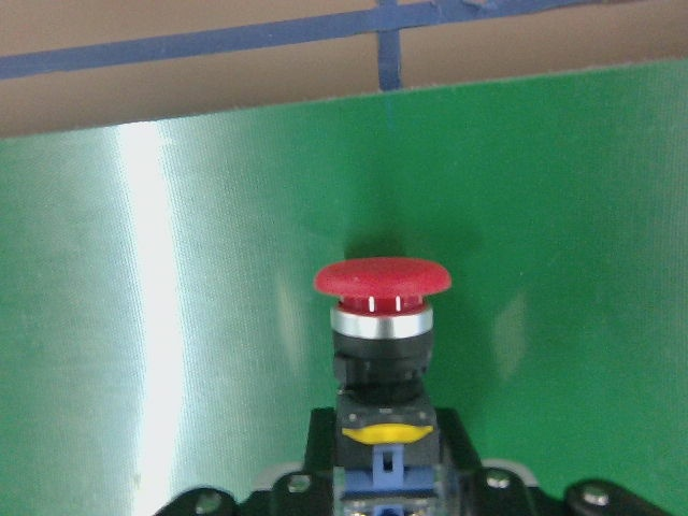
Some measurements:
point 544,448 depth estimate: 6.5 in
point 459,389 depth: 6.6 in
point 419,402 depth: 5.5 in
point 30,162 distance to camera: 6.4 in
point 673,280 depth (from camera): 6.2 in
